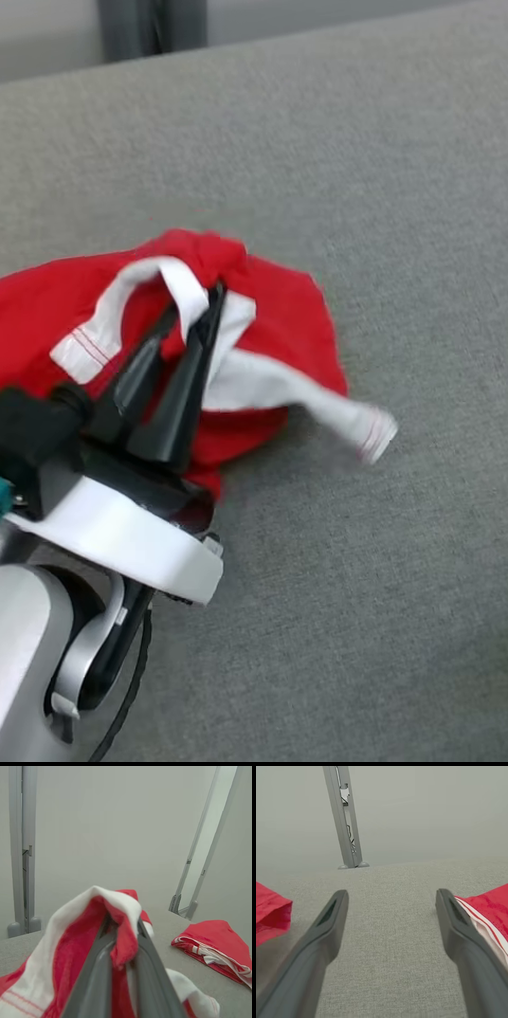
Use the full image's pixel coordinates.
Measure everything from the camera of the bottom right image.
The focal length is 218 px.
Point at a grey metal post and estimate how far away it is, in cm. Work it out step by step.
Pixel: (336, 789)
Edge pixels: (326, 785), (350, 781)
Apparent size = √((350 − 326)² + (785 − 781)²) = 24 px
True size ≈ 7.6 cm
Depth = focal length × true size / apparent size = 218 × 7.6 / 24 = 69.0 cm
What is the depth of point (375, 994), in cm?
21.3
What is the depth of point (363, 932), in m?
0.286
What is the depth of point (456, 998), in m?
0.206
